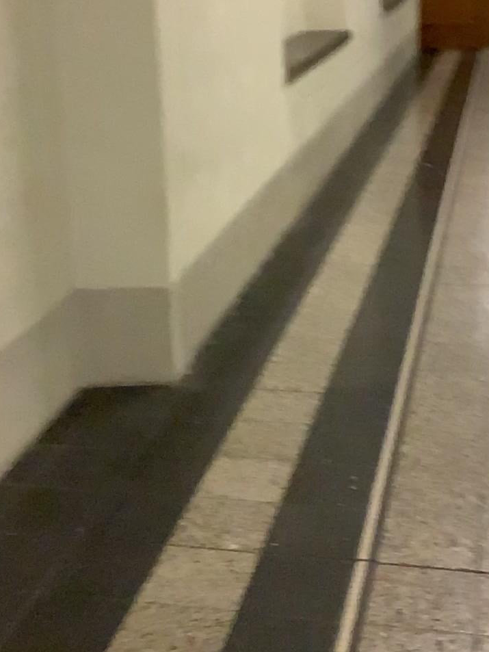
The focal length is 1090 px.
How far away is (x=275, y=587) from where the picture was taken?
87.6 inches

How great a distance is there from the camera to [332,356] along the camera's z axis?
133 inches

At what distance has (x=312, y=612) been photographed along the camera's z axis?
7.00 feet

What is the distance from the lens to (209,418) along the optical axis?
2988 mm

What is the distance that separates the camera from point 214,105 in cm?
349

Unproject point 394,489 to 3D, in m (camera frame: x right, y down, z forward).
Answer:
(0.35, 0.38, 2.57)

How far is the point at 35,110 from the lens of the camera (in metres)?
2.79

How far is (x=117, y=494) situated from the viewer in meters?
2.59

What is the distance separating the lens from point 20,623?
7.04 feet

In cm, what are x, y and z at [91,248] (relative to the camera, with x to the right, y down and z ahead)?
(-42, -21, 302)

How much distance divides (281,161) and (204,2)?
1.17m

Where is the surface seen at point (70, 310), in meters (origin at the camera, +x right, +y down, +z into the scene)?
(-0.48, -0.05, 3.05)

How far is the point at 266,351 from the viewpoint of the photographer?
11.2ft
